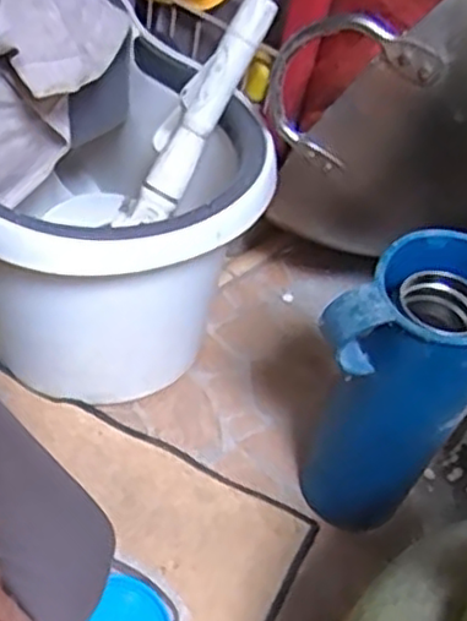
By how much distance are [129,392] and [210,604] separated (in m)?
0.189

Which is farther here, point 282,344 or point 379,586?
point 282,344

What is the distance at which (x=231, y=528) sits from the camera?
23.14 inches

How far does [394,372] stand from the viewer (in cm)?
48.0

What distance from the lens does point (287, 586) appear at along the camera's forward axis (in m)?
0.565

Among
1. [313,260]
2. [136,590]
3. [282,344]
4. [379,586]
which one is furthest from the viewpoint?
[313,260]

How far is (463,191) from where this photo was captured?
0.633 meters

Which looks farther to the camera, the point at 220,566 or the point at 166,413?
the point at 166,413

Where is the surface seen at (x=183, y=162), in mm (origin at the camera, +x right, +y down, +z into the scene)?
(-41, -114, 618)

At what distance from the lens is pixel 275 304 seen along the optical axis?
30.36 inches

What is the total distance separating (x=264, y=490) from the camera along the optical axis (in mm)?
618

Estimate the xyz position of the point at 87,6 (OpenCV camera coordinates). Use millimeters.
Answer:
(-119, -241, 638)

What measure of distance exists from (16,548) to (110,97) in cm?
45.0

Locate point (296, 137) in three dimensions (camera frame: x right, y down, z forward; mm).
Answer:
(43, -123, 586)

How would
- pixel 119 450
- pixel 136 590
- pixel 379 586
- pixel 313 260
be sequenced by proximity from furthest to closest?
pixel 313 260 → pixel 119 450 → pixel 136 590 → pixel 379 586

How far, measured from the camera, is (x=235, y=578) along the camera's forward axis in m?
0.560

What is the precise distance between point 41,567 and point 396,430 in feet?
0.805

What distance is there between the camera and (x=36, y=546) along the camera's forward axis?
0.426 metres

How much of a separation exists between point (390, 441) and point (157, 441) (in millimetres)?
193

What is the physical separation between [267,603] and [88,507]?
6.46 inches

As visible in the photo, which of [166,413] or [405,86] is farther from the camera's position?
[166,413]

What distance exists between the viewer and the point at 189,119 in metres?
0.615

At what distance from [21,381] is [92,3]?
0.311 m
